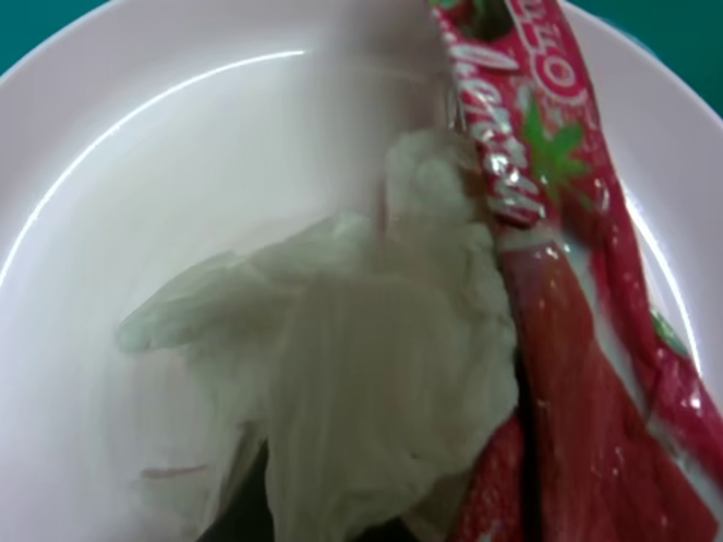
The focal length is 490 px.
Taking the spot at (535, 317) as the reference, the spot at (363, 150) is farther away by 4.3 cm.
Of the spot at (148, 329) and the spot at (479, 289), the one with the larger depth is the spot at (148, 329).
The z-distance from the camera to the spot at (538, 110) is 8.9 cm.
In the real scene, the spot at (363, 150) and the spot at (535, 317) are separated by 6.2 cm, point to point.
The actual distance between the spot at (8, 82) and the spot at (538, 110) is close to 10.5 cm.
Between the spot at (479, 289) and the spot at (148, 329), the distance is 7.3 cm.
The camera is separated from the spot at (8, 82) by 9.3 cm.
